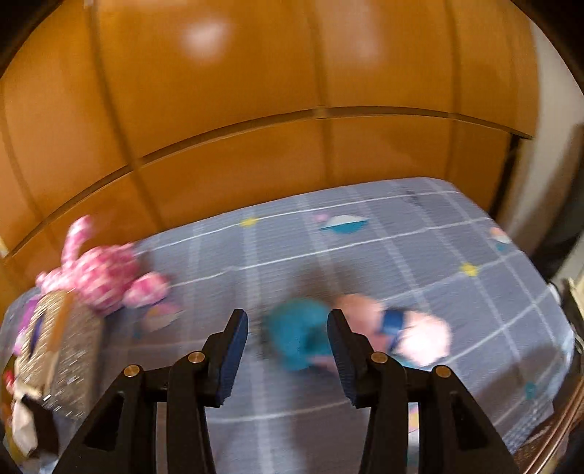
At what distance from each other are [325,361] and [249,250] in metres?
0.221

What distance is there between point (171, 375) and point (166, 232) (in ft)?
1.410

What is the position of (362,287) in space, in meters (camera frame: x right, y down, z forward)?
(0.097, 0.042, 0.276)

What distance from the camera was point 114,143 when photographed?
30.1cm

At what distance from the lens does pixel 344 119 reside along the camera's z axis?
1.247 feet

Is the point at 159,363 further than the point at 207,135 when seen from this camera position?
No

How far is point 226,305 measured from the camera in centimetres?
28.5

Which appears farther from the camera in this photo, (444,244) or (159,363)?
(444,244)

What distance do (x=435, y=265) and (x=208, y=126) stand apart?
442 millimetres

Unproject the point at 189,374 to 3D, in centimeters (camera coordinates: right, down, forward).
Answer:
(-3.6, 4.4, 6.8)

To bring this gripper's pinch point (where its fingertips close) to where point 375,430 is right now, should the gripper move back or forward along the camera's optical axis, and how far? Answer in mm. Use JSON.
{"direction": "back", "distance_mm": 86}

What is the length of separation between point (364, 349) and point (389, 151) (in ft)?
1.631

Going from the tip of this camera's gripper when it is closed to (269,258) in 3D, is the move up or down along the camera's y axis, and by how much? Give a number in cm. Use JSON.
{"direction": "up", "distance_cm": 3.0}

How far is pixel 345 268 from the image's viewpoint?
303 mm

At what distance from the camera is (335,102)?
354 millimetres

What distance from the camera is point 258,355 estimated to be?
231 millimetres

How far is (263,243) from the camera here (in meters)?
0.360

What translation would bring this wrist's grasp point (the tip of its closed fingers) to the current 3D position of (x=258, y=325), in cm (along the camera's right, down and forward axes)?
(-3.6, 4.9, 13.0)

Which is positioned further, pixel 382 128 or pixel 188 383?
pixel 382 128

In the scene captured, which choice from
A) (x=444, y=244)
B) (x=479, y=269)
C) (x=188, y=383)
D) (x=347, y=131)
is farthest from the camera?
(x=347, y=131)

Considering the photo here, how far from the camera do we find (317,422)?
0.556 feet

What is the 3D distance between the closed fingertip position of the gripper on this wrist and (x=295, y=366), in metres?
0.106

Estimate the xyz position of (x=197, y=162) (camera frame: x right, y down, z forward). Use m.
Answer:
(-0.175, -0.179, 0.385)

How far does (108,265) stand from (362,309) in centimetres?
33.6

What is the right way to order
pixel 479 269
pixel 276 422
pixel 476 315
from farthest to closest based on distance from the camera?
pixel 479 269
pixel 476 315
pixel 276 422

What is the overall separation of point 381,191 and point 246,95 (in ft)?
1.061

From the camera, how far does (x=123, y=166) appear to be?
34.1 cm
